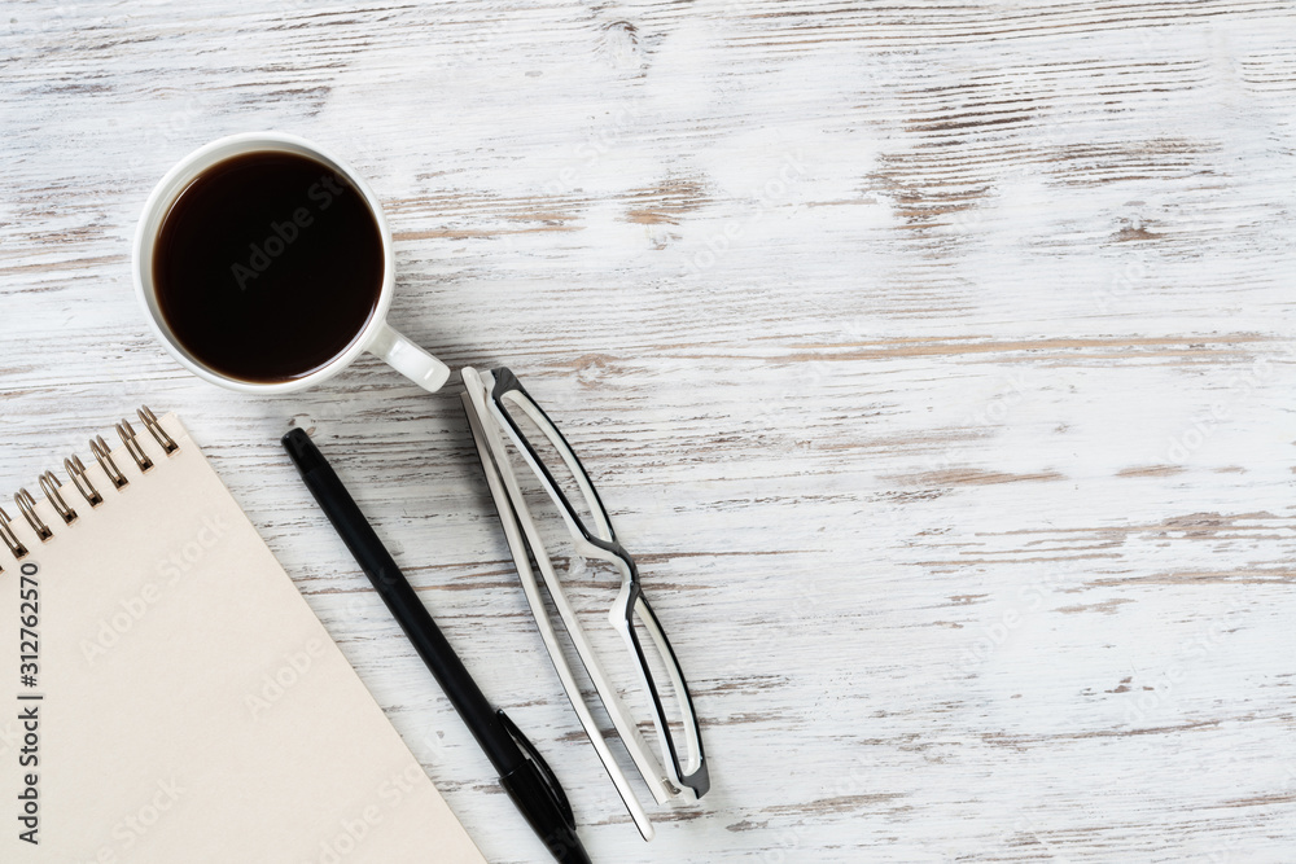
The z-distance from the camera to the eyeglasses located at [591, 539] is 30.9 cm.
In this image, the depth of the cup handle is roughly 27.7 cm.
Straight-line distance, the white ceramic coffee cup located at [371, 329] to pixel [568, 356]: 7.7 cm.
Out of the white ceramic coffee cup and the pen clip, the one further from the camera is the pen clip.
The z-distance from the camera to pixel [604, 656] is 34.8 cm.
